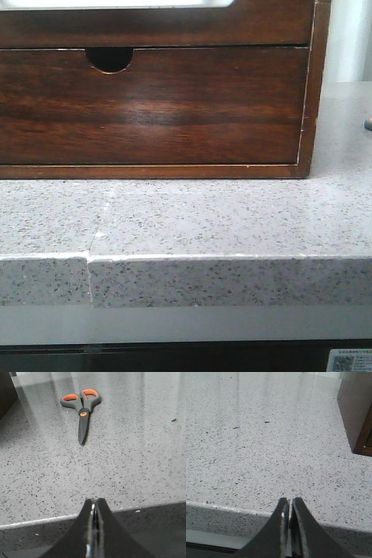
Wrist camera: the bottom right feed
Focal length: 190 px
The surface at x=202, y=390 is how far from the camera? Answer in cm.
41.5 centimetres.

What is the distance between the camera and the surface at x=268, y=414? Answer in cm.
Estimated at 35.2 centimetres.

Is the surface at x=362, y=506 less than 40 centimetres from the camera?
Yes

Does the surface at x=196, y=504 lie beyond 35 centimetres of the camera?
No

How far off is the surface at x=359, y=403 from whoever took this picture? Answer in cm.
I'd say 26.9 centimetres.

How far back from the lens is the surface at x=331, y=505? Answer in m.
Its depth is about 0.187 metres.

